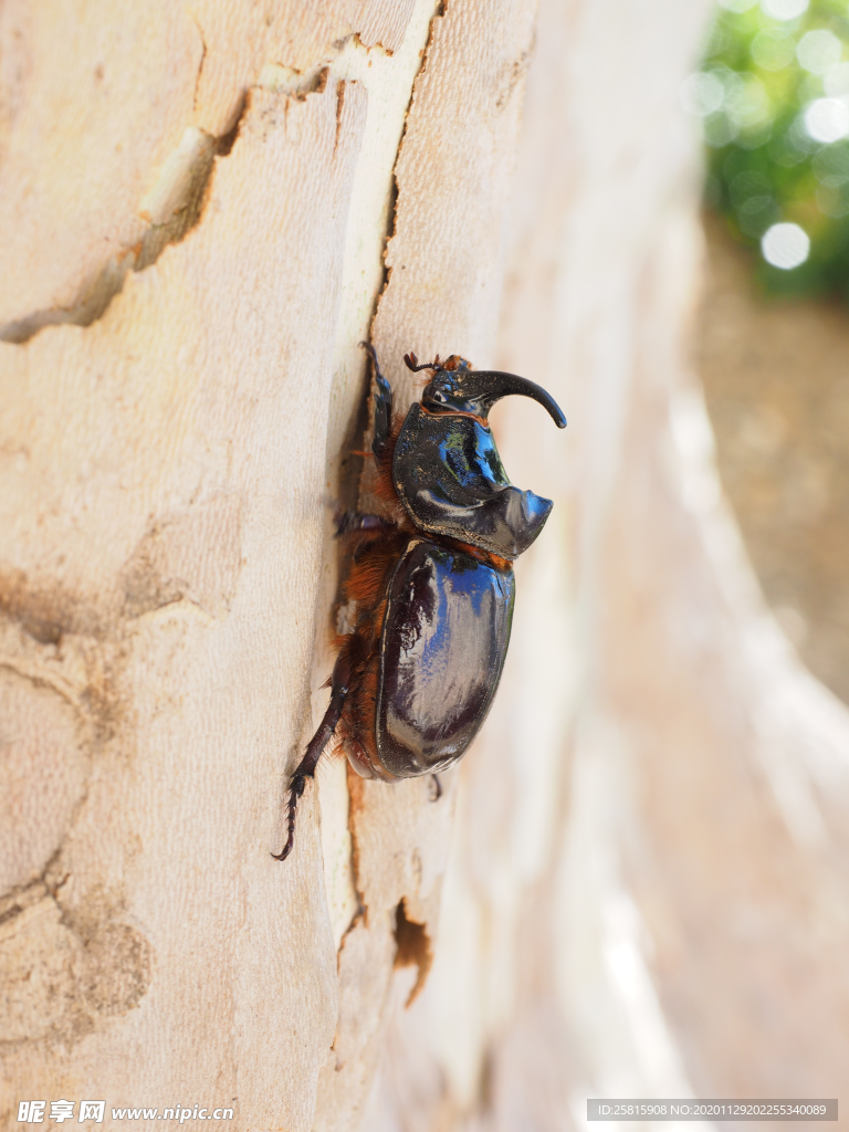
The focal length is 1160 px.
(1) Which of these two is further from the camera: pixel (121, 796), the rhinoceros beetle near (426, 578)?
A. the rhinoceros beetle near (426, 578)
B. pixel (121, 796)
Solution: A
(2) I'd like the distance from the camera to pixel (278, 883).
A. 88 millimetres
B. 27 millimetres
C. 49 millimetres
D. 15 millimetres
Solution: A
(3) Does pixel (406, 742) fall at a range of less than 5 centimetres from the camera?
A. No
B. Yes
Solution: A
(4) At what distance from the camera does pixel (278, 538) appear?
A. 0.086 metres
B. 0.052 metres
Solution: A
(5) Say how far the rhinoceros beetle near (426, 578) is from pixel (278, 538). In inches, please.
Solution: 0.8 inches
